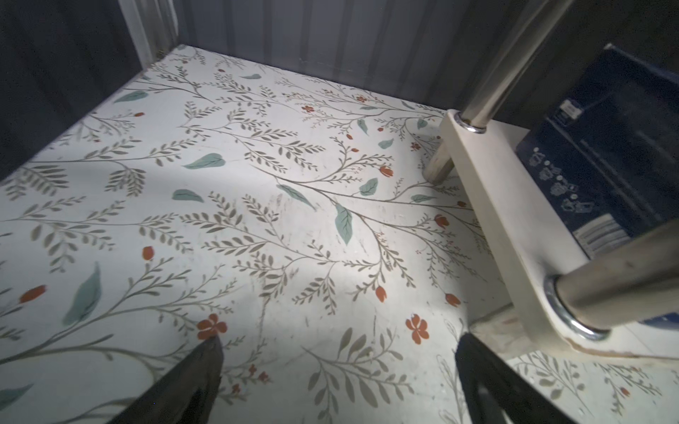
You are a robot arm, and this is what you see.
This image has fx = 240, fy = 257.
Camera-to-point (x=286, y=372) range? Answer: 13.0cm
Of the two, point (x=80, y=316) and point (x=170, y=56), which is closest to the camera? Answer: point (x=80, y=316)
Measure the straight-line distance from point (x=78, y=41) to point (x=322, y=297). Answer: 36.6cm
